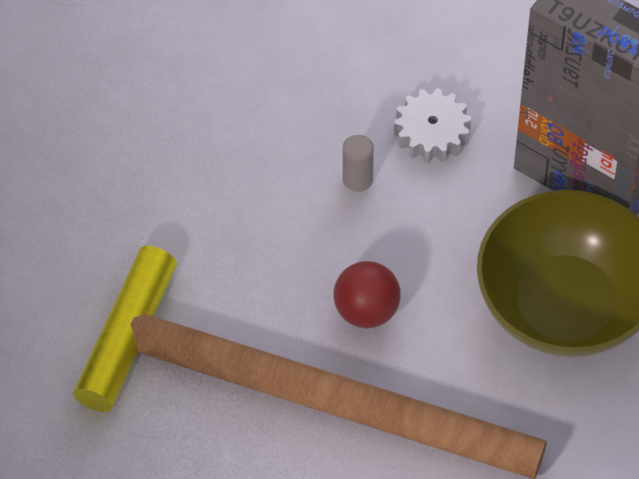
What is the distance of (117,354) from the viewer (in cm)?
163.9

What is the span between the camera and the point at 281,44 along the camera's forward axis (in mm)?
1791

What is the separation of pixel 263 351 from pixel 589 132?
0.808ft

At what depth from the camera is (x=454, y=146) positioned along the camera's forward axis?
1734mm

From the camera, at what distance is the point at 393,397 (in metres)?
1.62

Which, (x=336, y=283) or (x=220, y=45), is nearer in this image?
(x=336, y=283)

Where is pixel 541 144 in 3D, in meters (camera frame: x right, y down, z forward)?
(0.143, -0.062, 1.692)

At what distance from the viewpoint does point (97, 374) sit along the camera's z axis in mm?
1630

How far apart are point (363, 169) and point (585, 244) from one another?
5.99 inches

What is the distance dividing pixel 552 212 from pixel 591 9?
0.16 m

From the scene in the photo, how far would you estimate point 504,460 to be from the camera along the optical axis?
1.60m

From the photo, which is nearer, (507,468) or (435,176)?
(507,468)

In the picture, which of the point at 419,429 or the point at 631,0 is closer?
the point at 419,429

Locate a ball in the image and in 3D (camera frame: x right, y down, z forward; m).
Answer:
(367, 294), at (0.030, 0.035, 1.643)

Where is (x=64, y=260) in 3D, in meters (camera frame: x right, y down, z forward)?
(-0.166, 0.014, 1.704)

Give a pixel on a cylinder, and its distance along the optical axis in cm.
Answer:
(358, 163), 169.8 cm

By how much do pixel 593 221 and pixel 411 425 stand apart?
0.19 m

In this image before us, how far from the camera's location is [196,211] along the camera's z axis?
172.2cm

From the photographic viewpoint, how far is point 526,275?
169.1cm
